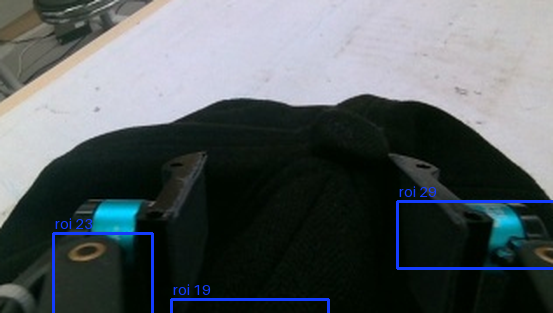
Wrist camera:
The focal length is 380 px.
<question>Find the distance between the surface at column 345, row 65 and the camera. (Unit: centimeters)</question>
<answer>Approximately 29.6 centimetres.</answer>
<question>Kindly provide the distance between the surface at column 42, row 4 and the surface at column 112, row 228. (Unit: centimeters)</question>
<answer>Approximately 116.7 centimetres.</answer>
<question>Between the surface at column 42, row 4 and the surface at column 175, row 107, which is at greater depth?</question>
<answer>The surface at column 42, row 4.</answer>
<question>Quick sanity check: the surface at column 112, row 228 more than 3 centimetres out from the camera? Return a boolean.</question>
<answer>True</answer>
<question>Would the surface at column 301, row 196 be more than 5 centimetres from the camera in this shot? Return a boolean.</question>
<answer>True</answer>
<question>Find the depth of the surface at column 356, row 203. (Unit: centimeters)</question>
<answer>Approximately 10.6 centimetres.</answer>
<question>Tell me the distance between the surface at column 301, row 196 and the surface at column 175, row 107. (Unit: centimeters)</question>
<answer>Approximately 21.6 centimetres.</answer>
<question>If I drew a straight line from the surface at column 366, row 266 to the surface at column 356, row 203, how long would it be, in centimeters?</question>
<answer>Approximately 1.9 centimetres.</answer>
